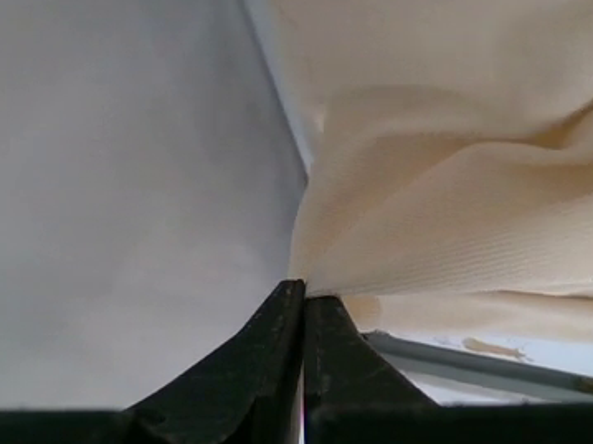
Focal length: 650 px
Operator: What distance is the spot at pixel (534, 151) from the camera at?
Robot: About 17.6 centimeters
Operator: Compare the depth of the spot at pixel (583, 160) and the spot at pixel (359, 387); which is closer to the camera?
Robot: The spot at pixel (359, 387)
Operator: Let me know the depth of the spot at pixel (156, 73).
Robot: About 23.4 centimeters
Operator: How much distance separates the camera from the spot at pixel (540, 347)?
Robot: About 26.9 centimeters
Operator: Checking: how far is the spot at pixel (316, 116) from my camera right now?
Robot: About 21.7 centimeters
